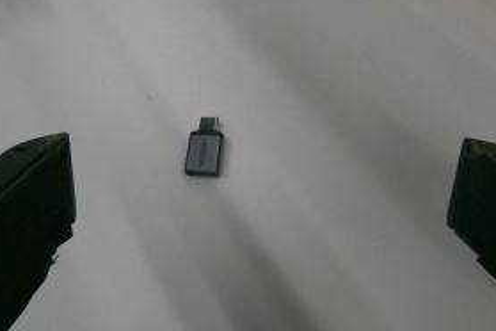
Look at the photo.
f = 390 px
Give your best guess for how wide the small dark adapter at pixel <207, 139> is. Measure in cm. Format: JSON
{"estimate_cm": 1.4}

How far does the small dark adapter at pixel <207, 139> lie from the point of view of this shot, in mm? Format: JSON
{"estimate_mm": 164}

